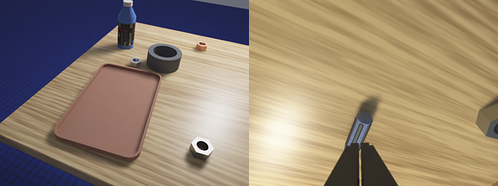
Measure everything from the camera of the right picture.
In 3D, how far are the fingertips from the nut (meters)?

Roughly 0.173m

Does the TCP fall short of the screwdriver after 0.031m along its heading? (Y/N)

Y

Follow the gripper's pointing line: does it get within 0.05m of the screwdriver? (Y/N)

Y

